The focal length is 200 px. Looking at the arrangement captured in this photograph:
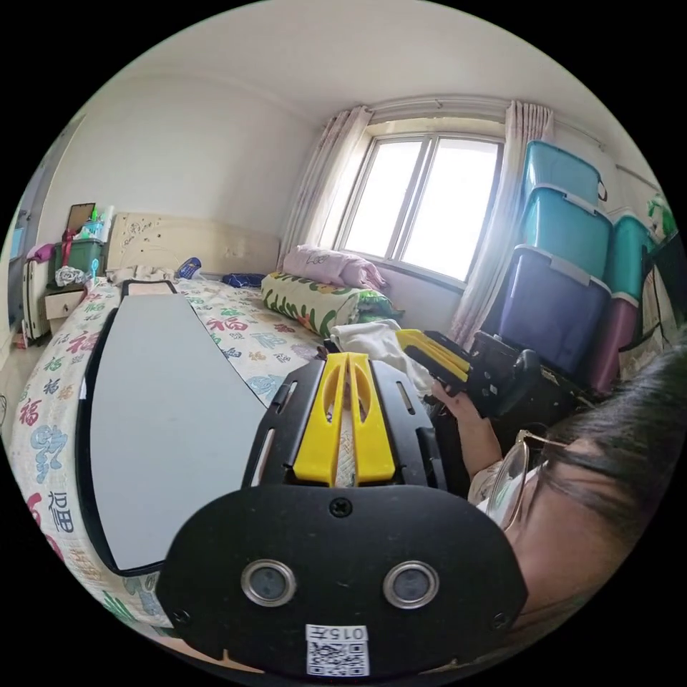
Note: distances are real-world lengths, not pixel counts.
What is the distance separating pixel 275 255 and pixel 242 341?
2.200 metres

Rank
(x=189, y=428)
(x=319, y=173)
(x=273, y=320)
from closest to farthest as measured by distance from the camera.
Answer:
(x=189, y=428) < (x=273, y=320) < (x=319, y=173)

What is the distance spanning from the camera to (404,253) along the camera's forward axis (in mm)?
1749

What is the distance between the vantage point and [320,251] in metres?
1.419

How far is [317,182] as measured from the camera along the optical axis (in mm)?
1801

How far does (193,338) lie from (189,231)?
1901 millimetres

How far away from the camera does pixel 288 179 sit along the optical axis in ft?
6.999

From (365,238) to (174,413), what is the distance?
2270 millimetres

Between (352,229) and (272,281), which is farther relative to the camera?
(352,229)

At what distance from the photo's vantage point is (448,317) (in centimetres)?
130.8

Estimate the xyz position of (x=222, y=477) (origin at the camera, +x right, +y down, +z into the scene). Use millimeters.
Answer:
(-239, 243, 292)

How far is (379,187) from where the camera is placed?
1.823 meters

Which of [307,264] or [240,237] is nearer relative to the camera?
[307,264]

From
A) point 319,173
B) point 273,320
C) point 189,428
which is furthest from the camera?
point 319,173

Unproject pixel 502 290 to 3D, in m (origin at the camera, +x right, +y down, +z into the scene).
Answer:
(0.848, -0.322, 0.869)

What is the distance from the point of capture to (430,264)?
1621 mm

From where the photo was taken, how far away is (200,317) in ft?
3.150

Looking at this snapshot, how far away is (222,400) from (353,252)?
81.65 inches

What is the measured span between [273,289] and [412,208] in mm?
1513

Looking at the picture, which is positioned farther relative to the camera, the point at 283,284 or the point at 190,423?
the point at 283,284

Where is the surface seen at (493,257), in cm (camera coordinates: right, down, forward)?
(87.8, -55.7, 93.5)

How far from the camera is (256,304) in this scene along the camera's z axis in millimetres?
1551

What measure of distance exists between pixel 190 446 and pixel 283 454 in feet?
1.370
